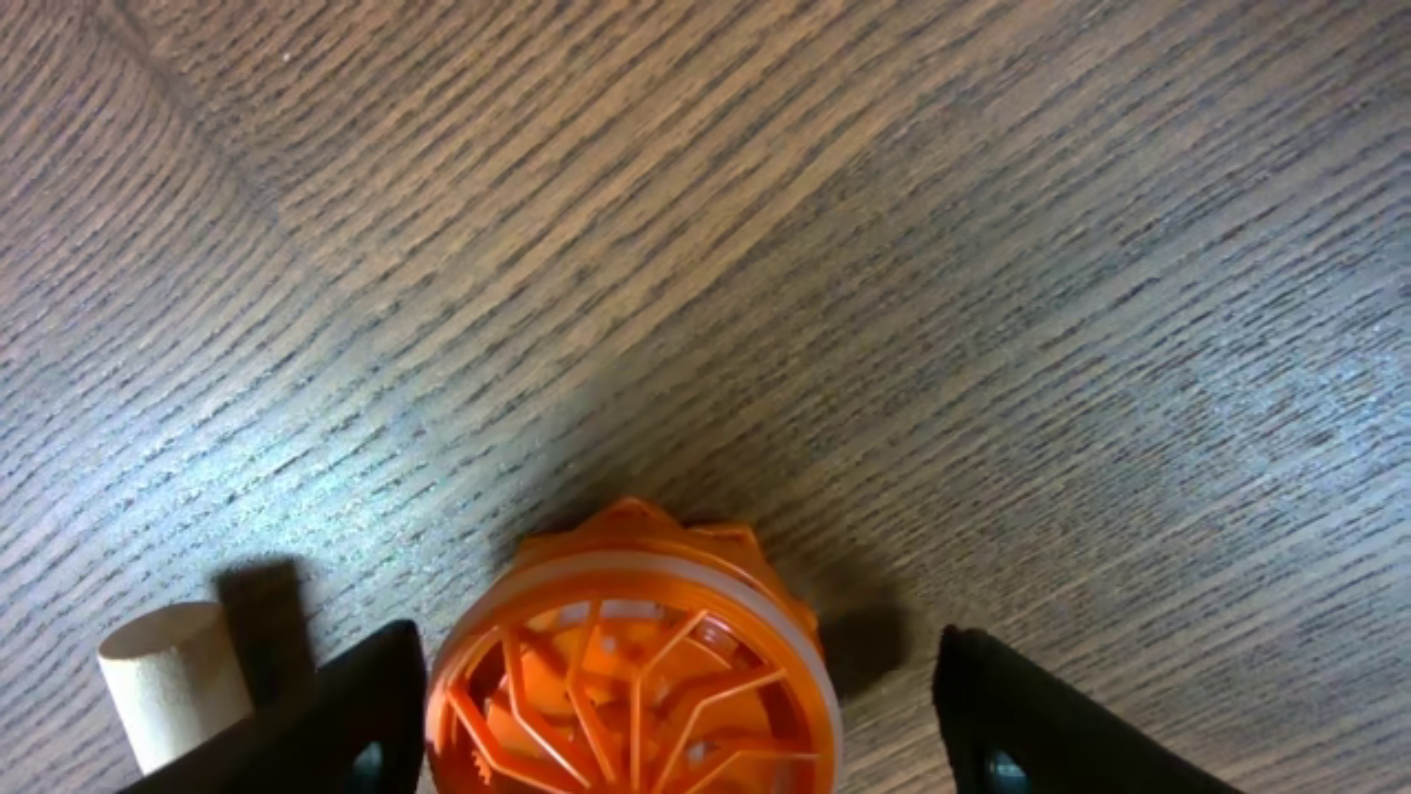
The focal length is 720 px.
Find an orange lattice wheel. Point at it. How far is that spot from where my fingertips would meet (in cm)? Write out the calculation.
Where the fingertips would meet: pixel (697, 657), depth ≈ 9.5 cm
Orange lattice wheel: pixel (629, 680), depth ≈ 8.3 cm
Forward = object depth - fingertip depth = 8.3 - 9.5 = -1.2 cm
Right of the fingertips ≈ -0.8 cm
Down from the fingertips ≈ -0.1 cm
Straight-line distance = √(forward² + right² + down²) = √((-1.2)² + (-0.8)² + (-0.1)²) = 1.4 cm
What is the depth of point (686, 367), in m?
0.10
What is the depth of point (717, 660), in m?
0.08
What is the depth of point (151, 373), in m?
0.11
